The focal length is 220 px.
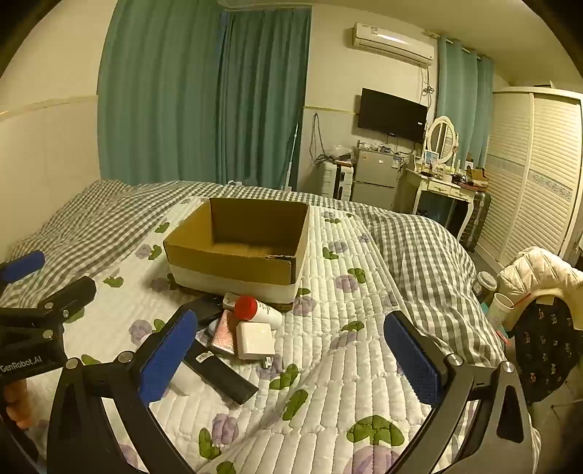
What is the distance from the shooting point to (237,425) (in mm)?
197

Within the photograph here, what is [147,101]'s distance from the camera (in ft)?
3.311

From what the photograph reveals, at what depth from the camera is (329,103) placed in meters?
1.909

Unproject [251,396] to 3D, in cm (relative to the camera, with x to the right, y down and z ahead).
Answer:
(-5.1, 19.5, 23.9)

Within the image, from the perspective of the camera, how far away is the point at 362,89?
1.778m

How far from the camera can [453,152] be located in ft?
5.917

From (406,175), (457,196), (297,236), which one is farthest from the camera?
(406,175)

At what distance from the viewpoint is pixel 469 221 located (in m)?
1.806

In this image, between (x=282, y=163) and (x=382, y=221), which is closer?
(x=382, y=221)

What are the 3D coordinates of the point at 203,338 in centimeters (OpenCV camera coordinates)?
(-13.5, 14.4, 30.4)

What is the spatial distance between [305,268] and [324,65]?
2.272 m

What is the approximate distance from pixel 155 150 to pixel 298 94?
1.513 meters

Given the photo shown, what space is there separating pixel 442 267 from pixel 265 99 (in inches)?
91.10

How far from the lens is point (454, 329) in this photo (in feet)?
0.739

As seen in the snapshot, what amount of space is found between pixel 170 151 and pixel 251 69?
134.0cm

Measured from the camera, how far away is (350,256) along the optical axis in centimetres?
46.9

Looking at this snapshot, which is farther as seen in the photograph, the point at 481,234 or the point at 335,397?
the point at 481,234
